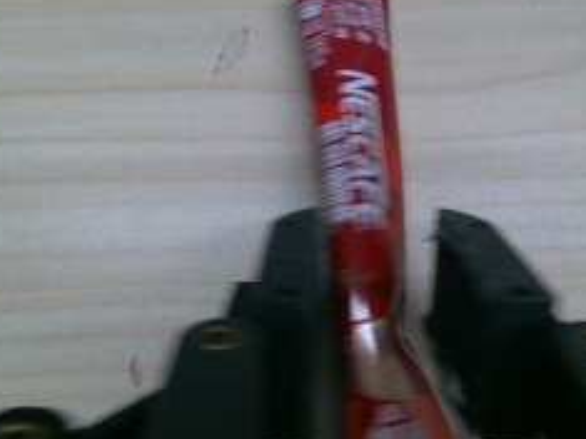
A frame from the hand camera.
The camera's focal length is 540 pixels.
| the red coffee stick at 352,165 depth from viewpoint | 9.7 cm |
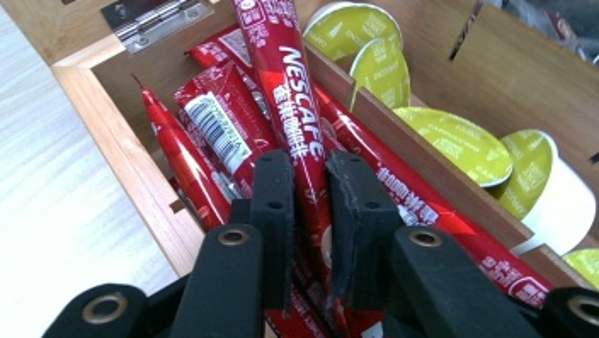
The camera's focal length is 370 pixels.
| the spot at 65,11 depth from viewpoint | 13.0 cm |
